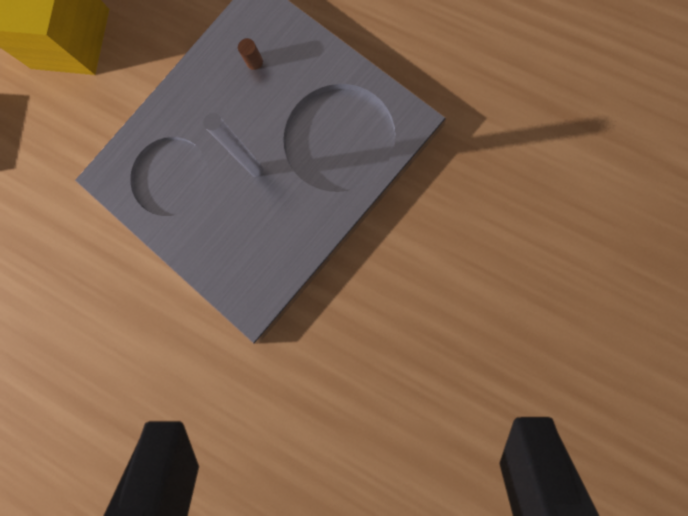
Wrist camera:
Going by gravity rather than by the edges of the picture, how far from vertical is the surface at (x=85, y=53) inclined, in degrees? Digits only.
0

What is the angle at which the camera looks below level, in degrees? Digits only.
80

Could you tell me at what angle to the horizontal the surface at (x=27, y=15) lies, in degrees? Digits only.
0

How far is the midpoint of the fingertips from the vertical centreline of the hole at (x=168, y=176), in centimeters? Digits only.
12.4

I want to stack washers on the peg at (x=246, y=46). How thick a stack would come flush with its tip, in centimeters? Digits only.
1.2

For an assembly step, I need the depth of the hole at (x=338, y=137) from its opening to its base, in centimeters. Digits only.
0.5

